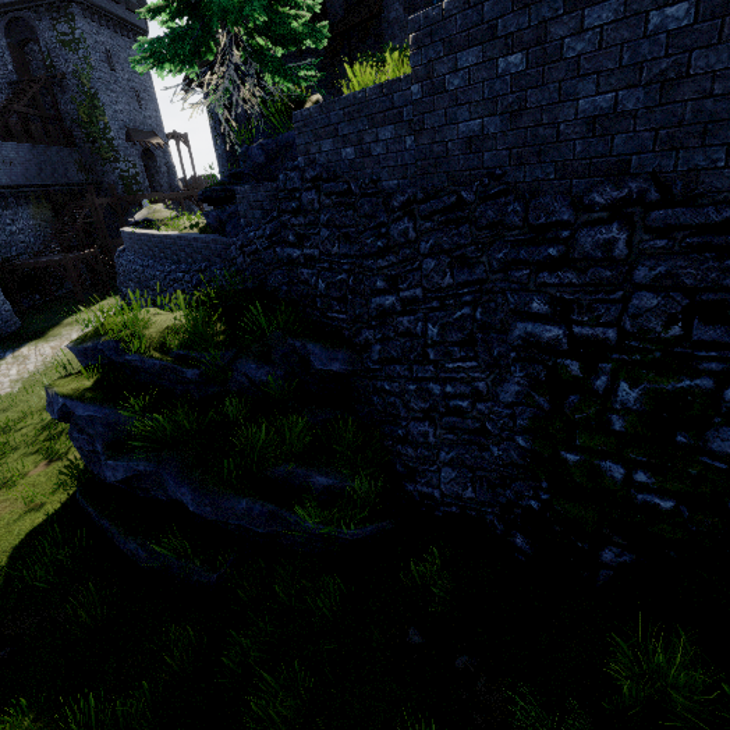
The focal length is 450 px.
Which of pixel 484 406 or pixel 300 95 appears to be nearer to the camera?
pixel 484 406

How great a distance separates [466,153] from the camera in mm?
5617

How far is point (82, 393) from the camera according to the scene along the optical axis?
8.26m

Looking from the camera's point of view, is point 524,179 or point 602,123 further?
point 524,179

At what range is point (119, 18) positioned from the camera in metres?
37.1

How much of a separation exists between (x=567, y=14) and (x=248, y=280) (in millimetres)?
8139

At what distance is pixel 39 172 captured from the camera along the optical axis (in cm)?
3036

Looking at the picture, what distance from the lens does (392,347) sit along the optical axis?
7.28m

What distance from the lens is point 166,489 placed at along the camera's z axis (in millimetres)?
7356

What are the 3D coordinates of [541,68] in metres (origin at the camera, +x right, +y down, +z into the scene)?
(1.84, -3.10, 4.63)

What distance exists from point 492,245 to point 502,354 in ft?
4.53

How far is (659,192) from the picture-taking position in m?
4.21

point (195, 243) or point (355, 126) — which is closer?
point (355, 126)

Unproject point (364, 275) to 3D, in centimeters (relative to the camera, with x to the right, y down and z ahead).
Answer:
(-1, -155, 760)

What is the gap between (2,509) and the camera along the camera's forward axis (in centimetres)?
1002

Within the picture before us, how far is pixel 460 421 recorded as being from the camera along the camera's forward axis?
21.0 feet

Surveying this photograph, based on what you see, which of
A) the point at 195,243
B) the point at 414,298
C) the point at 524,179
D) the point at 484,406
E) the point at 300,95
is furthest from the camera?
the point at 195,243

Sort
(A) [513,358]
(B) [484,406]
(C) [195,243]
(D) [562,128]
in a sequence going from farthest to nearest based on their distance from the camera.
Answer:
(C) [195,243]
(B) [484,406]
(A) [513,358]
(D) [562,128]

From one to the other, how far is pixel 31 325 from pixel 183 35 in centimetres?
2069

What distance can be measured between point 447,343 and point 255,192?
20.4ft

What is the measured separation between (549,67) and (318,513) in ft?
20.2

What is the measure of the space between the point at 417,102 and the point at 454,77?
66 centimetres

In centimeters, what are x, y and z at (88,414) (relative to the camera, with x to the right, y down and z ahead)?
(-506, 89, 806)
